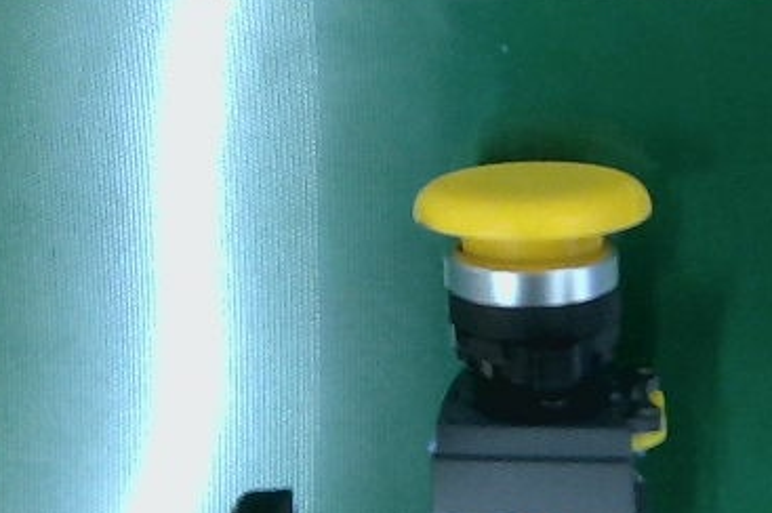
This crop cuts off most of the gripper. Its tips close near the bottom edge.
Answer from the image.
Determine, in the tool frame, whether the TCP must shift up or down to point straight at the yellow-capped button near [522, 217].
up

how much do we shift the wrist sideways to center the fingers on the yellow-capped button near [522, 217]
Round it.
left: 0.01 m

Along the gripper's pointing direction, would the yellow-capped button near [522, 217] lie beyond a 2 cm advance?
no

